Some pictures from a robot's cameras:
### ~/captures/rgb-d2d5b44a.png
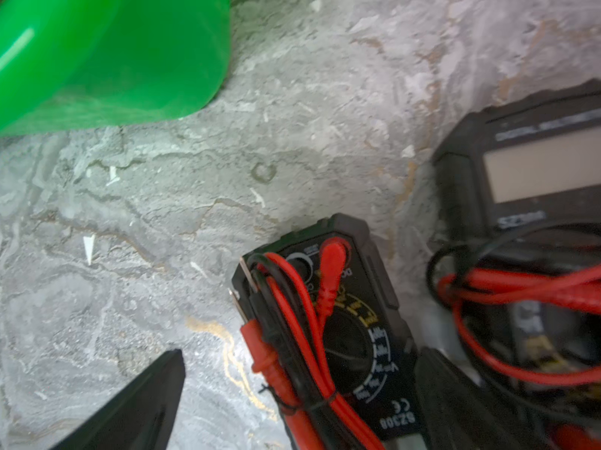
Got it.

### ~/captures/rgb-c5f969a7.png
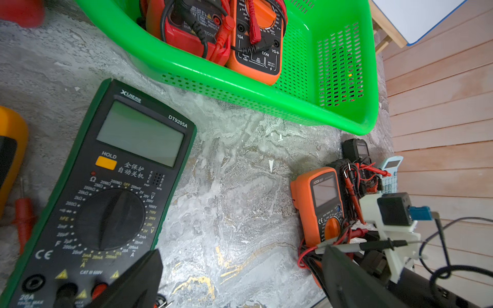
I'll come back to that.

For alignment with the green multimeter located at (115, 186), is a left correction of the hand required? Yes.
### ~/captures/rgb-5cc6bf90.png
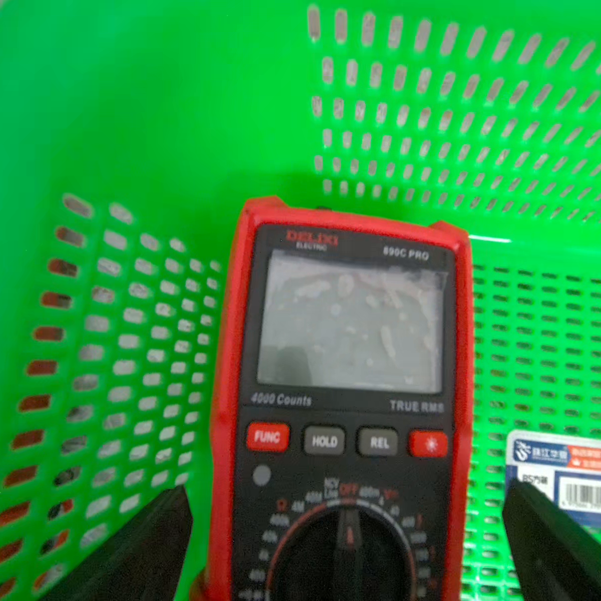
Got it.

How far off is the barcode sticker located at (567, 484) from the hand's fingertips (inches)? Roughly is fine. 4 inches.
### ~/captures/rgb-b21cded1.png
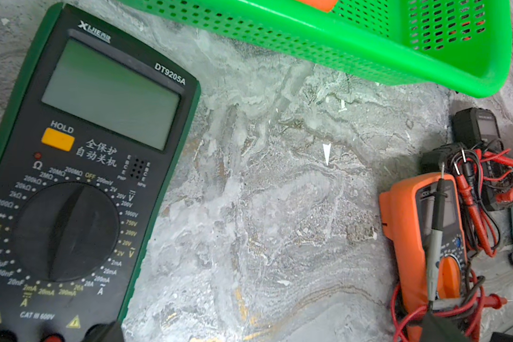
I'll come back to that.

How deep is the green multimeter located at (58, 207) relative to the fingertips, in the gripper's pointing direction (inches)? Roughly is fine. 2 inches.
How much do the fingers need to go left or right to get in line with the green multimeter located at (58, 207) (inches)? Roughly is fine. Left 4 inches.
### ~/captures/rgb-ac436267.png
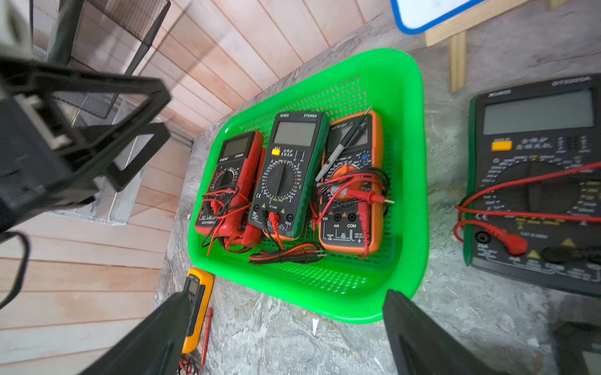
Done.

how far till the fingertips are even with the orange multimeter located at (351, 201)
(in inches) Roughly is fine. 6 inches.
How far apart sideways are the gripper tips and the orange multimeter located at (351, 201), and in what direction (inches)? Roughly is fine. Right 3 inches.
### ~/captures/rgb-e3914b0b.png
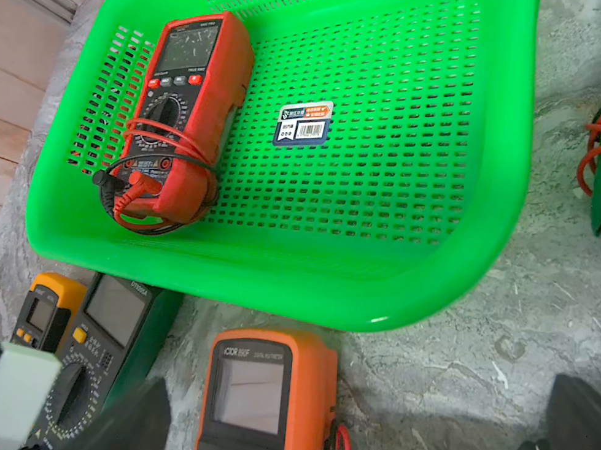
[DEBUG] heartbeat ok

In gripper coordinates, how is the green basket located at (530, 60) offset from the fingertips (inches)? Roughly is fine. Right 3 inches / up 2 inches / forward 4 inches.
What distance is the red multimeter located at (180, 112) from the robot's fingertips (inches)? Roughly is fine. 12 inches.
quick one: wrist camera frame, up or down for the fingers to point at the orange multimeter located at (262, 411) Down.
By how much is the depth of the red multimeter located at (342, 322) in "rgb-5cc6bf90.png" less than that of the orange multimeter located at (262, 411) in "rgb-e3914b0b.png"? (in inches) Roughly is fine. 5 inches.
